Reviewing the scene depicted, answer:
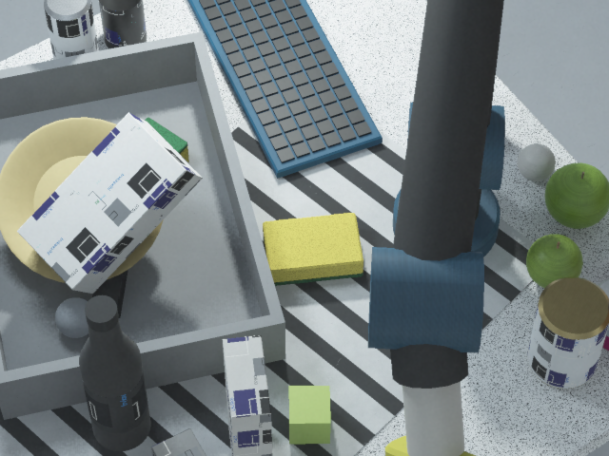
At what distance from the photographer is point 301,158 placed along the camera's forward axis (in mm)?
2017

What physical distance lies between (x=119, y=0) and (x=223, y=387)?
1.574 feet

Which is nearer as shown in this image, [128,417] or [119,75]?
[128,417]

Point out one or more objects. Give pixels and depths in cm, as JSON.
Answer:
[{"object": "sponge", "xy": [313, 249], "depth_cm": 192.8}, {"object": "can", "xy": [568, 332], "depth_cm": 178.0}]

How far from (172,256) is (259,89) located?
0.791 ft

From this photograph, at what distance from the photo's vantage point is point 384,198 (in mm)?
2003

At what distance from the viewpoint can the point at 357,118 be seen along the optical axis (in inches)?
80.50

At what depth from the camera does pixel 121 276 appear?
6.256ft

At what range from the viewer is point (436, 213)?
1.548 meters

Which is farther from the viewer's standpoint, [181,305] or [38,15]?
[38,15]

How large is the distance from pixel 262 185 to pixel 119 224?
23.6 centimetres

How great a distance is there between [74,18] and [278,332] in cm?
43.5

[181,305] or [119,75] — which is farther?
[119,75]

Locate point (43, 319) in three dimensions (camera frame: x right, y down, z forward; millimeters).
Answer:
(-280, 98, 1910)

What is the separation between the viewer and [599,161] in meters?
2.930

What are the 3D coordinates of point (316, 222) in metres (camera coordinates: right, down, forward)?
(0.013, -0.006, 1.947)

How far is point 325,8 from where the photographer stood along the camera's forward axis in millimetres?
2162

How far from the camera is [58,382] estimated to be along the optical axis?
181.1 cm
